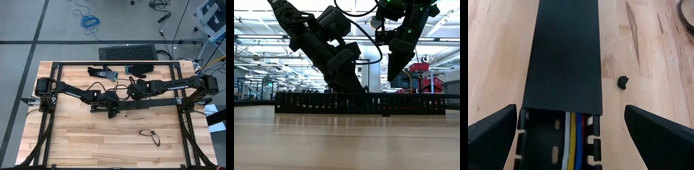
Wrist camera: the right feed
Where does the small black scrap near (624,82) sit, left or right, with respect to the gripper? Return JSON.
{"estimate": "right"}
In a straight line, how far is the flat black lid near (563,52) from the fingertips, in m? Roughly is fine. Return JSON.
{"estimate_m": 0.04}
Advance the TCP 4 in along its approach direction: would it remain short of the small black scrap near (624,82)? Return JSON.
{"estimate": false}
